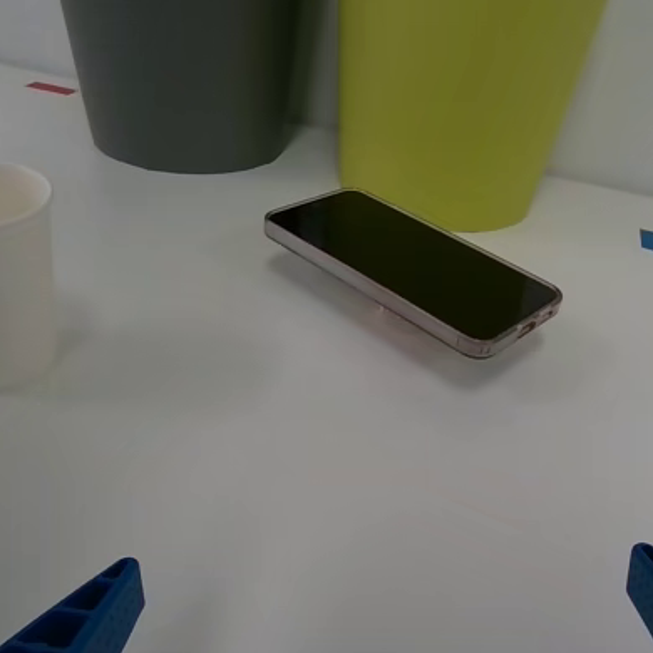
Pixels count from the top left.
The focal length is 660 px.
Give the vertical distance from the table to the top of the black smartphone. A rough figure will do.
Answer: 4 cm
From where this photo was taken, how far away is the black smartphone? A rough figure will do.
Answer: 34 cm
